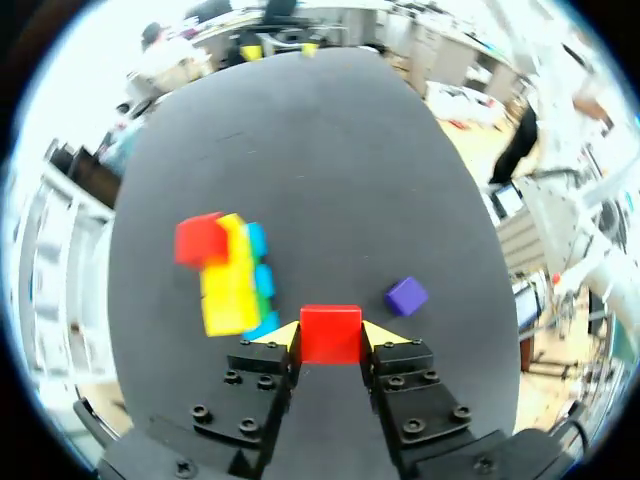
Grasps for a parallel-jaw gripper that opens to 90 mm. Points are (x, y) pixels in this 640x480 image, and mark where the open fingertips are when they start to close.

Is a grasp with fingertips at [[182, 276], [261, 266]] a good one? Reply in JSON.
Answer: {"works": true}

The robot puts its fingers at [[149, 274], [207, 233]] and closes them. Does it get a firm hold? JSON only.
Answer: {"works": false, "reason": "finger_hits_object"}

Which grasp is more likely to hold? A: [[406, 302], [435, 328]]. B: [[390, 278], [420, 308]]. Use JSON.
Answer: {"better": "B", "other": "finger_hits_object"}

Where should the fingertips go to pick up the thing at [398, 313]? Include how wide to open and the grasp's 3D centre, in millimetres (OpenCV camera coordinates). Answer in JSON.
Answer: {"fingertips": [[383, 313], [418, 281]], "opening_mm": 54, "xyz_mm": [79, 58, 217]}

